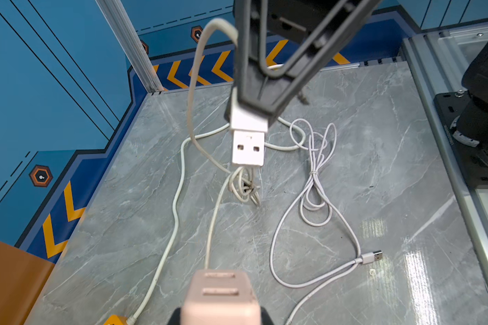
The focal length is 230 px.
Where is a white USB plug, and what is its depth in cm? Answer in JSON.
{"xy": [247, 123], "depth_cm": 8.7}
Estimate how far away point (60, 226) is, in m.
0.535
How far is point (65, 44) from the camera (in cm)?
54.4
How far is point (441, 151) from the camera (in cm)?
40.1
